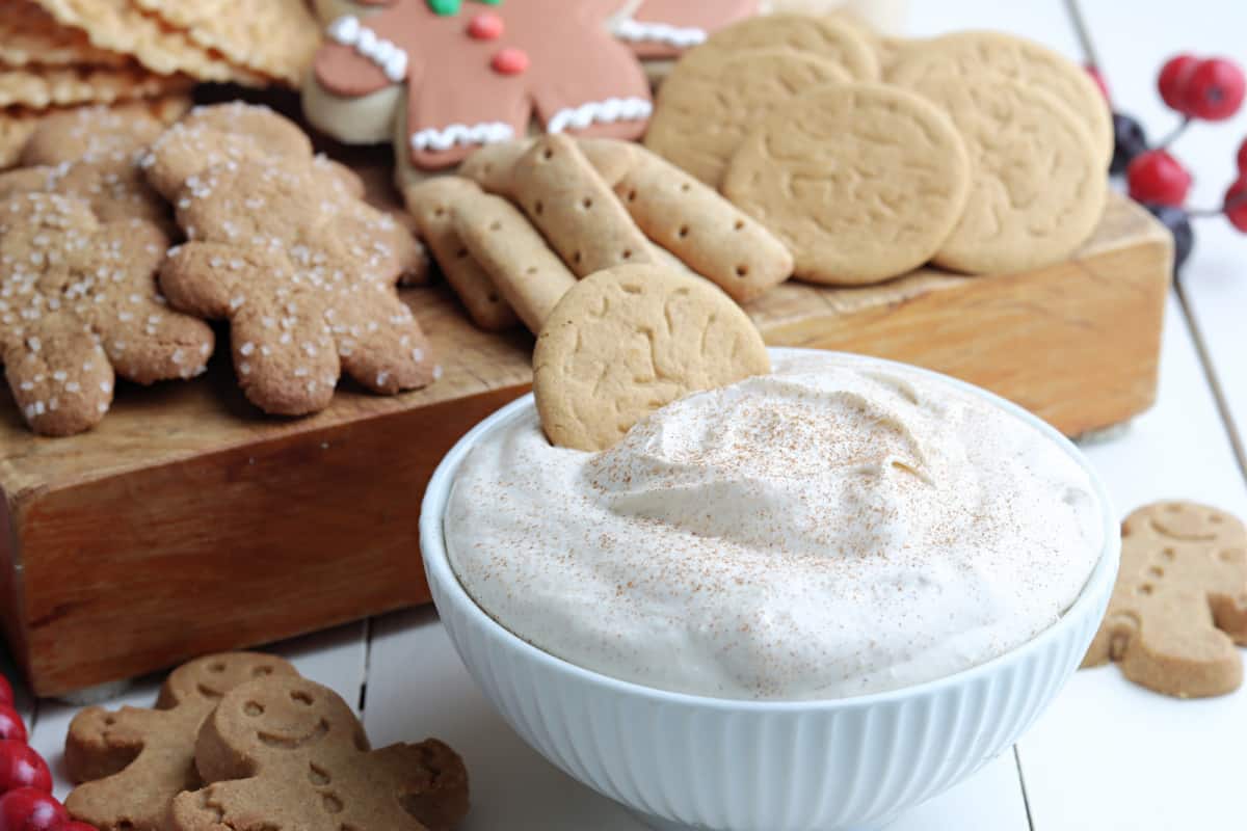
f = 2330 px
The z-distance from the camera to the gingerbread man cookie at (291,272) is 49.4cm.
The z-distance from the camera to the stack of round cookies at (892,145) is 53.2cm.
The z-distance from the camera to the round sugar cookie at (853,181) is 53.1cm.
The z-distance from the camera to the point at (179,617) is 48.1cm.
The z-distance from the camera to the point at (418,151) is 55.2cm.
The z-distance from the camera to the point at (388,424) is 48.3cm.
